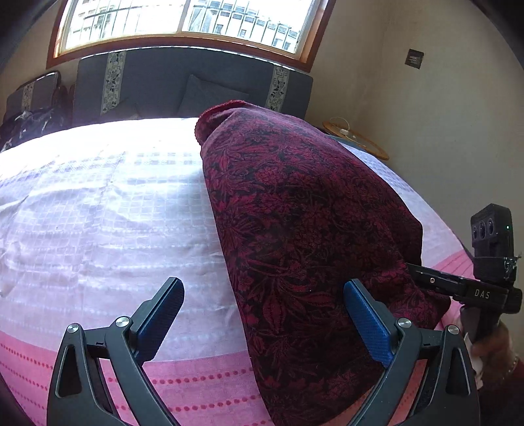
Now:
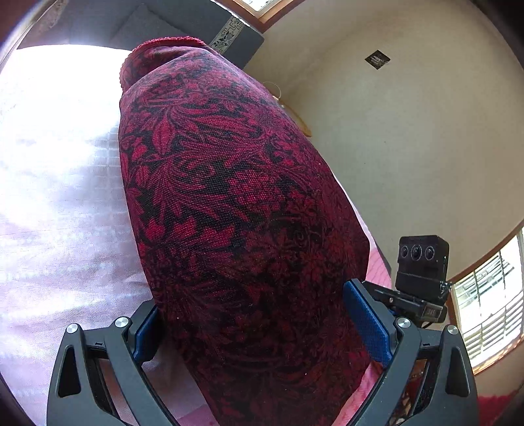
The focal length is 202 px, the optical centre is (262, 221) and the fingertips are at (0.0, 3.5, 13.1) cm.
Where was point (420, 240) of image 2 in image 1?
[482, 215]
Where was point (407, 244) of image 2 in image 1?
[475, 224]
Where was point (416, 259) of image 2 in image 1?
[483, 238]
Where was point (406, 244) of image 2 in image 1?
[475, 224]
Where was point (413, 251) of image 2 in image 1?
[480, 229]
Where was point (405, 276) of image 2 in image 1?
[478, 261]
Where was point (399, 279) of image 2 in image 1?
[475, 266]
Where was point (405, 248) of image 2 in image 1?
[475, 229]
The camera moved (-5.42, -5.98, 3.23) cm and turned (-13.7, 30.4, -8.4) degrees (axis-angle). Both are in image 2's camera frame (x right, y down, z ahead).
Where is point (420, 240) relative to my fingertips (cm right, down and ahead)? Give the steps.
Match in image 1: (482, 215)
Lens distortion: too large to triangulate
Depth ≈ 22.2 cm
Right of the camera ≈ 22.4 cm
Down from the camera ≈ 2.7 cm
Offset = (right, down, depth) − fingertips = (22.4, 2.7, 22.2) − (0.0, 3.5, 13.1) = (22.4, -0.8, 9.1) cm
Between the fingers? no
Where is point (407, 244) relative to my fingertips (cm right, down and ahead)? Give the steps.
Match in image 1: (475, 224)
Lens distortion: too large to triangulate
Depth ≈ 24.9 cm
Right of the camera ≈ 22.1 cm
Down from the camera ≈ 3.6 cm
Offset = (right, down, depth) − fingertips = (22.1, 3.6, 24.9) − (0.0, 3.5, 13.1) = (22.1, 0.1, 11.8) cm
Between the fingers? no
